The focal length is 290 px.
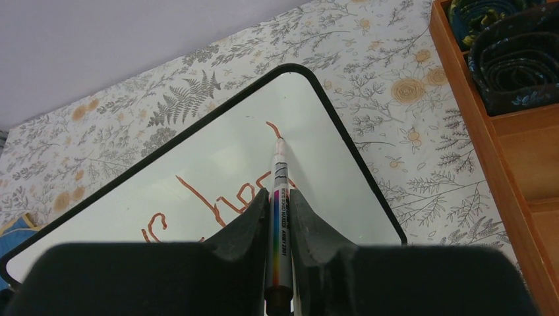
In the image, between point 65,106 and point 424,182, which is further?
point 65,106

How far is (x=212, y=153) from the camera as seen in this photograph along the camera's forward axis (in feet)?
0.67

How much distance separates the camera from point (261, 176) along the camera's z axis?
0.22 metres

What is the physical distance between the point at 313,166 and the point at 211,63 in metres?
0.38

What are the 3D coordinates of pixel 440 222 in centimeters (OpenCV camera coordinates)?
(16.5, 6.4, 29.6)

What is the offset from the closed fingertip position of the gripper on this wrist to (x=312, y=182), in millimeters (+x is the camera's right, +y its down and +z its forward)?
(25, -1, 75)

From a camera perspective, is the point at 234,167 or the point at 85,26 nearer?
the point at 234,167

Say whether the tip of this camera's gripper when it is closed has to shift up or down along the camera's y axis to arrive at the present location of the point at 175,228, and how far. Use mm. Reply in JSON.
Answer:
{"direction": "down", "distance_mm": 35}

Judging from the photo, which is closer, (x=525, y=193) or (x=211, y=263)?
(x=211, y=263)

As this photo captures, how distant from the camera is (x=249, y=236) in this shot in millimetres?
84

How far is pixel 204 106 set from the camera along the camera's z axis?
1.577ft

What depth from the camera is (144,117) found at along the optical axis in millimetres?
525

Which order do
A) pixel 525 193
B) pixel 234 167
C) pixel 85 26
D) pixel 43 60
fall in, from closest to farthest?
pixel 234 167 < pixel 525 193 < pixel 85 26 < pixel 43 60

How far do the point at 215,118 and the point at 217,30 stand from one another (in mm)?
399

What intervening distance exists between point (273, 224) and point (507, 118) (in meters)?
0.27

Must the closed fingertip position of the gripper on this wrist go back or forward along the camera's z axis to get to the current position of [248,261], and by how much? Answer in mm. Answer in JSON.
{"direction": "back", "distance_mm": 90}

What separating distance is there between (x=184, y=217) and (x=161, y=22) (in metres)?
0.42

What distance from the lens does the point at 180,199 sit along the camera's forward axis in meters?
0.21

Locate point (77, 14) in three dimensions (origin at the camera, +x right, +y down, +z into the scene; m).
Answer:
(-0.335, -0.241, 0.460)

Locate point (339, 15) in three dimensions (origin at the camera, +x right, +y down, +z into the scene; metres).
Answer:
(0.091, -0.233, 0.451)

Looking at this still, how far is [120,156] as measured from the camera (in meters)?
0.51

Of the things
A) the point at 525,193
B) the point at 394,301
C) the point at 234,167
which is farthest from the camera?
the point at 525,193

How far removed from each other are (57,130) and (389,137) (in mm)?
675

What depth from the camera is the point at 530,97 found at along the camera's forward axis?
0.827ft

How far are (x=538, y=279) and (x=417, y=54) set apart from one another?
0.926 feet

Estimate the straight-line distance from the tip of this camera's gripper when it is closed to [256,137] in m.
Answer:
0.07

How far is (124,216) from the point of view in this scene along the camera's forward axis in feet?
0.70
